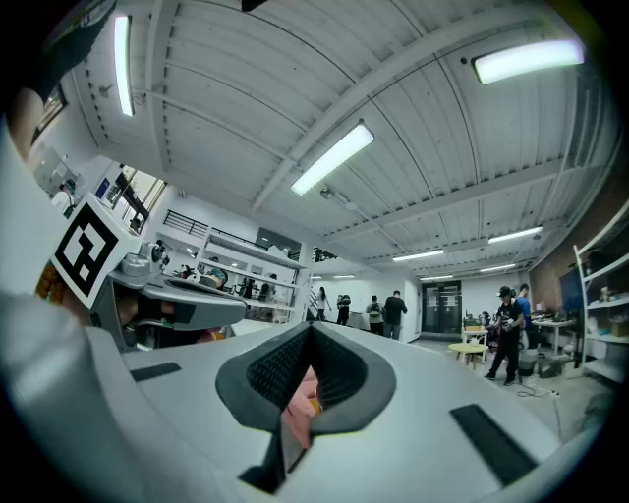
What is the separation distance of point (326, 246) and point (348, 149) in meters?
2.956

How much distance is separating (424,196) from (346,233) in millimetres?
1755

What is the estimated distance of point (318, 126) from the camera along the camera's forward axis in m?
1.191

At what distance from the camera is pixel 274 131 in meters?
1.485

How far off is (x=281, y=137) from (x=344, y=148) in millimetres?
882

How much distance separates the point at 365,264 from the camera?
4.870m

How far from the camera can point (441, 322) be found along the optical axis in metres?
4.097

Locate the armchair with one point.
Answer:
[294,413]

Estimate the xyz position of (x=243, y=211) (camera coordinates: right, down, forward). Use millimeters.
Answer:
(-1476, -786, 2906)

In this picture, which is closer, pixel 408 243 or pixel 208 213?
pixel 408 243

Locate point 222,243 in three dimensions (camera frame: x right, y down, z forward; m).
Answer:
(-1.591, -0.103, 2.366)

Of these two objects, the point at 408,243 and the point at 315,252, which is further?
the point at 315,252

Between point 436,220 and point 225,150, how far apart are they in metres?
3.875

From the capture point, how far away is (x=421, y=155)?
1.388 metres

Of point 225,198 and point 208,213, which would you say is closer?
point 225,198

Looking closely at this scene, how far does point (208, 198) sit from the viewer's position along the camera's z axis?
2629 millimetres

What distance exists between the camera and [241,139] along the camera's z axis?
1.629 m

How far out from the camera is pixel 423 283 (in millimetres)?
5109
